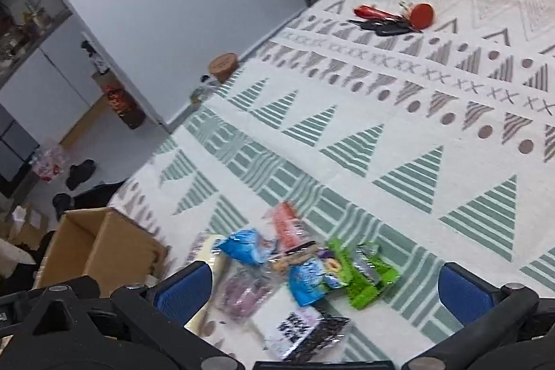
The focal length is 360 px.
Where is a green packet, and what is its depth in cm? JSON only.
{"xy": [367, 275], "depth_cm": 26.4}
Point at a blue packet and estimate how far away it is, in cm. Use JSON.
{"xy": [246, 246], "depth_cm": 34.0}
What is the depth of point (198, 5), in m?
1.35
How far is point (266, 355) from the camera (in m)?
0.28
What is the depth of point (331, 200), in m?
0.36
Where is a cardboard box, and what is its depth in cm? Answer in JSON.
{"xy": [99, 243], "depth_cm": 32.4}
